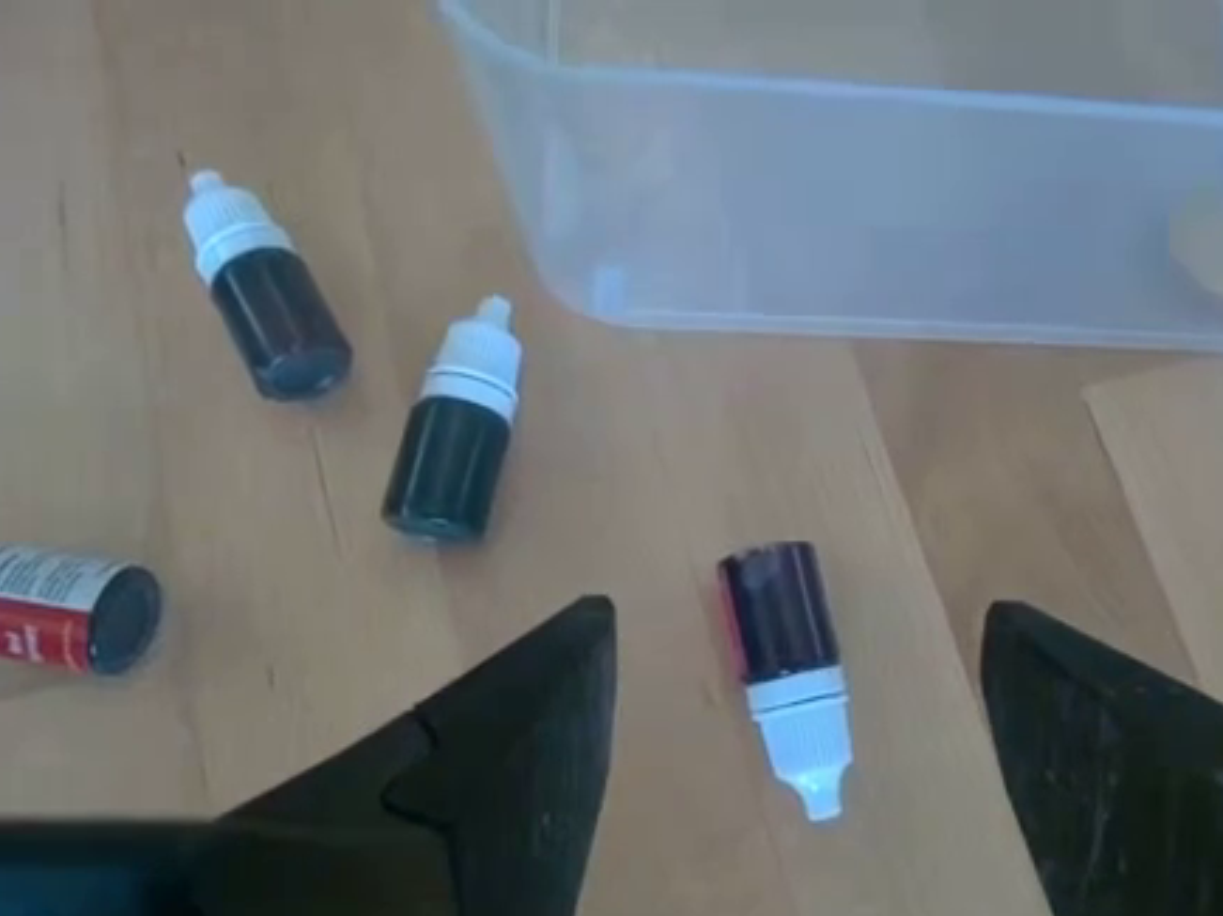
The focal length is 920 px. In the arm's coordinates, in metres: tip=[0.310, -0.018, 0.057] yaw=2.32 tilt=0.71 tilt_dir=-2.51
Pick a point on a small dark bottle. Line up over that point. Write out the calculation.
Small dark bottle: at (288, 339)
Going straight down, the gripper lands at: (746, 720)
Gap right in the image ≈ -0.086 m
Gap up in the image ≈ 0.066 m
Image right, in the arm's axes = (cos(yaw), sin(yaw)) = (cos(2.32), sin(2.32)) = (-0.681, 0.732)
Image up, in the arm's axes = (-sin(yaw), cos(yaw)) = (-0.732, -0.681)
Move = gap right × image right + gap up × image up = -0.086 × (-0.681, 0.732) + 0.066 × (-0.732, -0.681) = (0.010, -0.108) m
Target = tip + move = (0.310, -0.018) + (0.010, -0.108) = (0.320, -0.126) m
Distance to move = √(0.010² + (-0.108)²) = 0.108 m
Lined up already (within 0.02 m)? 0.108 ≥ 0.02, so no
